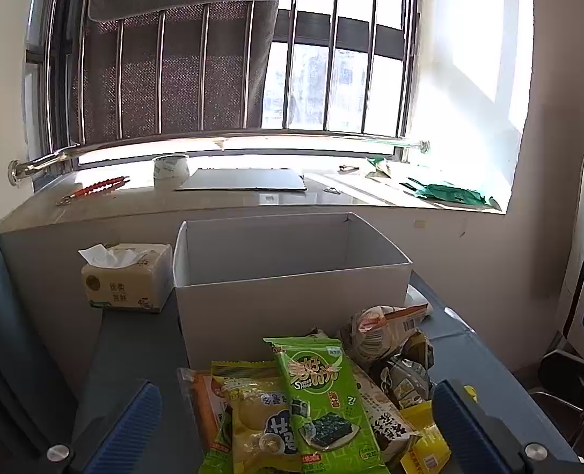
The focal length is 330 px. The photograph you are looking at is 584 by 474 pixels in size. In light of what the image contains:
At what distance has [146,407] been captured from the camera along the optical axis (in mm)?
89

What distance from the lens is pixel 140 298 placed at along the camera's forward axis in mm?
460

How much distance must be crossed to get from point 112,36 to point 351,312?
1.00 meters

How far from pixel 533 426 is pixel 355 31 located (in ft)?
3.57

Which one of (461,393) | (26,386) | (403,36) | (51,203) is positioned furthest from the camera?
(403,36)

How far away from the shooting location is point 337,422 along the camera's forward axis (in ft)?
0.76

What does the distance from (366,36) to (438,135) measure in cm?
40.5

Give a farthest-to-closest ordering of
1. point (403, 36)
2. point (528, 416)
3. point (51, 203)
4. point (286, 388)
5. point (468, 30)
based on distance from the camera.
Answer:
point (403, 36) → point (468, 30) → point (51, 203) → point (528, 416) → point (286, 388)

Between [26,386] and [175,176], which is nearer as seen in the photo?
[26,386]

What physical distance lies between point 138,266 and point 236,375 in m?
0.26

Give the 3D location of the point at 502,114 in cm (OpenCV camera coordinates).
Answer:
(54.2, -34.5, 69.6)

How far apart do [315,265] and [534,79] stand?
0.72m

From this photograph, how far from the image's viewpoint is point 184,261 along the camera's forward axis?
1.584 ft

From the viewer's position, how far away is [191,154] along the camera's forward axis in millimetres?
1022

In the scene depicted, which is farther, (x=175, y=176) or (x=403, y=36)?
(x=403, y=36)

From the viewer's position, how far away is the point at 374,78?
101.9 cm

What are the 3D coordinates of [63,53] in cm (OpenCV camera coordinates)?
(-72.6, -63.0, 75.2)

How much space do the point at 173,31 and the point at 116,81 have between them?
0.22 meters

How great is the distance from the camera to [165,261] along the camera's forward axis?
50.0cm

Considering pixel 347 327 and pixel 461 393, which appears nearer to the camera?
pixel 461 393

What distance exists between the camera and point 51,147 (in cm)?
79.4

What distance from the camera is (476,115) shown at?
80.0cm

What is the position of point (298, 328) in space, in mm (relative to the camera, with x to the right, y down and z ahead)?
(7, 106, 372)
